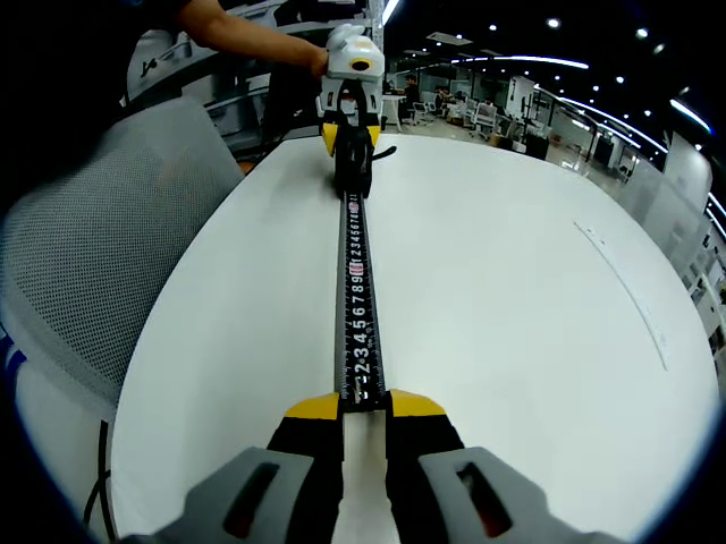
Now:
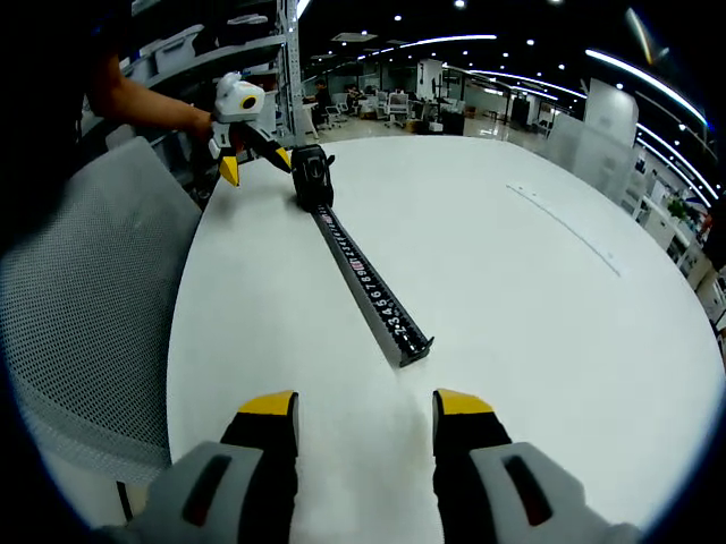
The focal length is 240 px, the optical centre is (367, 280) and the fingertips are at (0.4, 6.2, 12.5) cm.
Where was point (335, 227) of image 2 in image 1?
[357, 218]
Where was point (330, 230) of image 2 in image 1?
[349, 221]
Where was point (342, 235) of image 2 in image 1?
[360, 228]
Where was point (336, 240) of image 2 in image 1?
[348, 234]
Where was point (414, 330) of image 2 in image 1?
[375, 353]
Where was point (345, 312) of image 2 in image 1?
[325, 317]
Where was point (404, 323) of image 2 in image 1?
[370, 344]
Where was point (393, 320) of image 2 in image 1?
[360, 338]
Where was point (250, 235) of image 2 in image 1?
[275, 209]
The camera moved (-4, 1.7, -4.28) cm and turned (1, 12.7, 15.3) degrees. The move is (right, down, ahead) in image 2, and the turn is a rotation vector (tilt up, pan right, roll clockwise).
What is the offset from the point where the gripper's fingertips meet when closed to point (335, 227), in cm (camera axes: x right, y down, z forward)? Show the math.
In image 1: (357, 218)
Lens distortion: small
With the camera's turn undone = (357, 218) rotated by (-1, -12.7, -15.3) degrees = (287, 232)
Disparity in x = 287 - 335 = -48 px
Pixels from centre = 287 - 367 = -80 px
Depth = (focal length * move right - pixels from centre * move ahead) / disparity = (240 * (-4) - (-80) * (-4.28)) / (-48) = (-960 - 342.4) / (-48) = -1302.4 / (-48) = 27.1 cm
Right of the camera: about -3.7 cm
Down from the camera: about -6.2 cm
From the fingertips = (right, down, depth) - fingertips = (-3.7, -6.2, 27.1) - (0.4, 6.2, 12.5) = (-4.1, -12.4, 14.6) cm
Would the fingertips close on that exact spot? no
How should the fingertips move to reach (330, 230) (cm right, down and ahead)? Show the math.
In image 1: (349, 221)
Lens distortion: small
With the camera's turn undone = (349, 221) rotated by (-1, -12.7, -15.3) degrees = (279, 237)
Disparity in x = 279 - 330 = -51 px
Pixels from centre = 279 - 367 = -88 px
Depth = (focal length * move right - pixels from centre * move ahead) / disparity = (240 * (-4) - (-88) * (-4.28)) / (-51) = (-960 - 376.64) / (-51) = -1336.64 / (-51) = 26.2 cm
Right of the camera = (x - centre x) * depth / focal length = (330 - 367) * 26.2 / 240 = -4.0 cm
Down from the camera = (y - centre y) * depth / focal length = (230 - 280) * 26.2 / 240 = -5.5 cm
From the fingertips = (right, down, depth) - fingertips = (-4.0, -5.5, 26.2) - (0.4, 6.2, 12.5) = (-4.4, -11.7, 13.7) cm
Would the fingertips close on that exact spot? no
